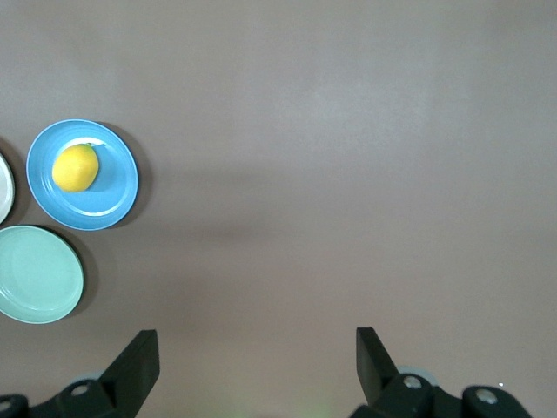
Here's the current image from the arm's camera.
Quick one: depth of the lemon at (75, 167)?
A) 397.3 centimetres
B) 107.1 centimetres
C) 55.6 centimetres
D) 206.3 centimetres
C)
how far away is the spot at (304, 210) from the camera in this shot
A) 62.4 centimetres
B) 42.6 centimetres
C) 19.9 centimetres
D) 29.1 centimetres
A)
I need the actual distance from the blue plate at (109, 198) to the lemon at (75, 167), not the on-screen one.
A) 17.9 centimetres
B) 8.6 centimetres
B)
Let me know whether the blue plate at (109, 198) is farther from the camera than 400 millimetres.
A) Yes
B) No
A)
